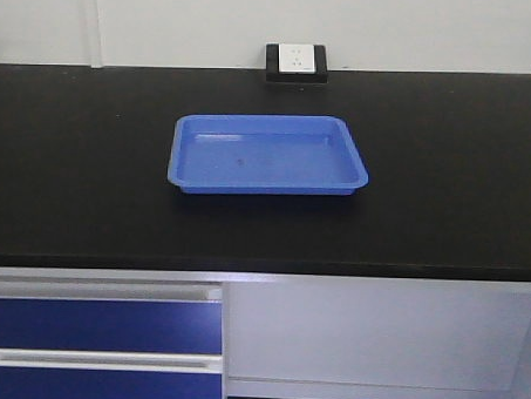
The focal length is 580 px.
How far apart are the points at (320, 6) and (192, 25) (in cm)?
32.1
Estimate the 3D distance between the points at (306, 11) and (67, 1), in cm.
60.1
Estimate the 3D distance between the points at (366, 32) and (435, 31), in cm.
17.5
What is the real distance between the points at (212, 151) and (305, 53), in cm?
45.3
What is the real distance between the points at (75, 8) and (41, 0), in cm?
9.0
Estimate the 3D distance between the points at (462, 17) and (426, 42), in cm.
10.5
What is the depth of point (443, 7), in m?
1.42
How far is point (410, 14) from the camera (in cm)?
141.6
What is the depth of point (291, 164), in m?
1.04
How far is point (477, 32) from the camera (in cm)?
144.1
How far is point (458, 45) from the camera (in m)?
1.45
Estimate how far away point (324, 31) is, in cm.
143.3
